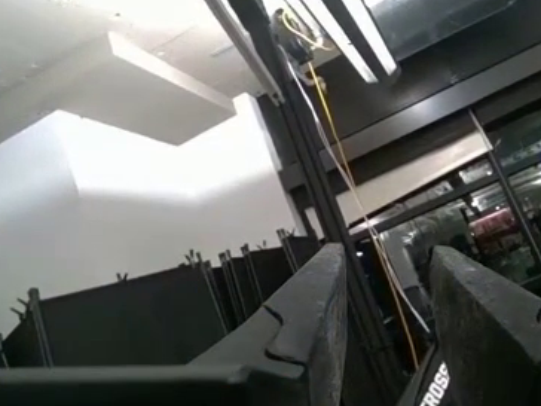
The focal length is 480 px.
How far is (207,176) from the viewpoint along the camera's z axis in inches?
148.13

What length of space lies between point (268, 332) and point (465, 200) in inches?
142.10

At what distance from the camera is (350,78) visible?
354.8 centimetres

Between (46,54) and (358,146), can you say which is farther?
(358,146)

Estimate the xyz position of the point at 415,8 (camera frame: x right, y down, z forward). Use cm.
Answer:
(90.7, -122.4, 285.9)

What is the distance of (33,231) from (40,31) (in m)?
1.173

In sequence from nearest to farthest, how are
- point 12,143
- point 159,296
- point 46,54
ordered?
point 159,296 → point 46,54 → point 12,143

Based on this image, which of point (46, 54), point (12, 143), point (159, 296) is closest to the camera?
point (159, 296)

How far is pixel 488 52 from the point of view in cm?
318.7

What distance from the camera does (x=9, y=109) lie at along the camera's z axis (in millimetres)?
3173

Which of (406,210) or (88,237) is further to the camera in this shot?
(406,210)

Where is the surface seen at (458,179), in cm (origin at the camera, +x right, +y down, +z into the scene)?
(139.7, -17.4, 340.3)

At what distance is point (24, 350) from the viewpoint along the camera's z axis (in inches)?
89.13

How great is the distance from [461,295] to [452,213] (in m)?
3.587

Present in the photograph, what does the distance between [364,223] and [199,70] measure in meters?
1.604

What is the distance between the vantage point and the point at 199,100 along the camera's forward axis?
3.560m

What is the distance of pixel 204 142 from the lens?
3.806 metres

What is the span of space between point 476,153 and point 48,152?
2834 mm

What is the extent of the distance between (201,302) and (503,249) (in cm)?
214.1

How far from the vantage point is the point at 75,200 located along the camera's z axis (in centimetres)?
308.7

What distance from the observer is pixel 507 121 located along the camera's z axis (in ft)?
10.761

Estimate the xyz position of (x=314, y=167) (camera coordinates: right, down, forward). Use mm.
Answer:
(78, -62, 825)

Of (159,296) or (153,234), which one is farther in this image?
(153,234)
